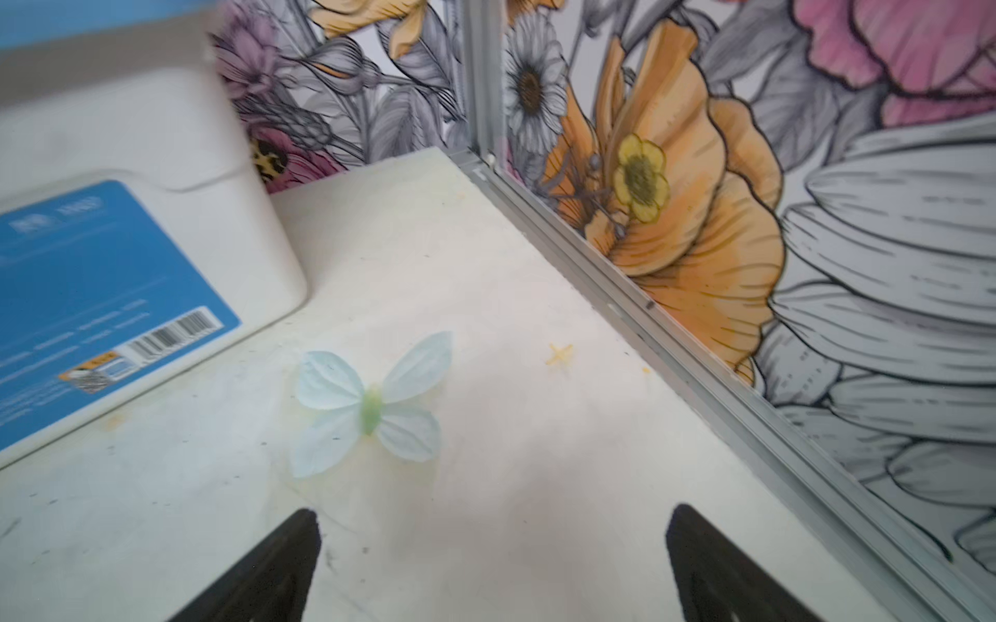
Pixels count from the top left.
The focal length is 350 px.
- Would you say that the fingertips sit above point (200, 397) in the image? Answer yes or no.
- No.
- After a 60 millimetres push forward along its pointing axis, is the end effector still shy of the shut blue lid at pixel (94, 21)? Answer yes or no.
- Yes
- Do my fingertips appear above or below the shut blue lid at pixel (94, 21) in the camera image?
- The fingertips appear below the shut blue lid at pixel (94, 21) in the camera image.
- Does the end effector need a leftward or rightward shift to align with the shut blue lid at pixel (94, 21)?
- Confirmed: left.
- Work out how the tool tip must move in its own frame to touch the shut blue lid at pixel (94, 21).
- Move 132 millimetres left, 120 millimetres up and 82 millimetres forward.
